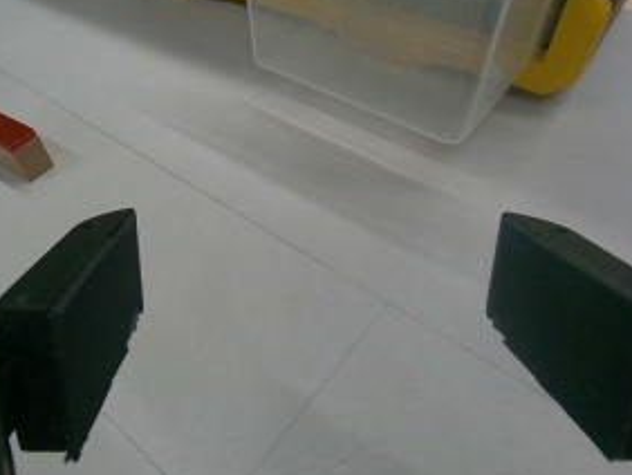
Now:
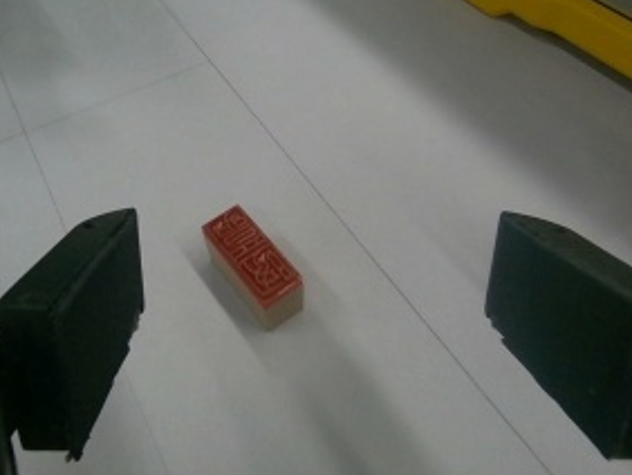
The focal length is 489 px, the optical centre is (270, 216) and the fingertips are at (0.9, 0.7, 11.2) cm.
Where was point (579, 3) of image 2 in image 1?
out of view
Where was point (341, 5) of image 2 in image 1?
[83, 10]
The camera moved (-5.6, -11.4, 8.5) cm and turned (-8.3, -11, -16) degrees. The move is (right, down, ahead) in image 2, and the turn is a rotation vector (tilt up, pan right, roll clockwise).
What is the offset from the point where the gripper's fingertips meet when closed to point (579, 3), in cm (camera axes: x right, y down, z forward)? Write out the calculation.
In image 1: out of view, so can't triangulate
Estimated depth ≈ 22.0 cm
Right of the camera ≈ 14.1 cm
Down from the camera ≈ -9.7 cm
From the fingertips = (right, down, depth) - fingertips = (14.1, -9.7, 22.0) - (0.9, 0.7, 11.2) = (13.2, -10.4, 10.8) cm
Would the fingertips close on that exact spot? no
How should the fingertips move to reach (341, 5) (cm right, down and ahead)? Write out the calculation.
In image 1: (83, 10)
Lens distortion: small
Without the rotation = (83, 10) rotated by (8.3, 11, 16) degrees = (248, -101)
Shift in y = -101 - 5 = -106 px
Pixels from centre = -101 - 216 = -317 px
Depth = (focal length * move down - pixels from centre * move ahead) / shift = (489 * (-11.4) - (-317) * 8.5) / (-106) = (-5574.6 - (-2694.5)) / (-106) = -2880.1 / (-106) = 27.2 cm
Right of the camera = (x - centre x) * depth / focal length = (341 - 270) * 27.2 / 489 = 3.9 cm
Down from the camera = (y - centre y) * depth / focal length = (5 - 216) * 27.2 / 489 = -11.7 cm
From the fingertips = (right, down, depth) - fingertips = (3.9, -11.7, 27.2) - (0.9, 0.7, 11.2) = (3.0, -12.4, 16.0) cm
Would the fingertips close on that exact spot? no
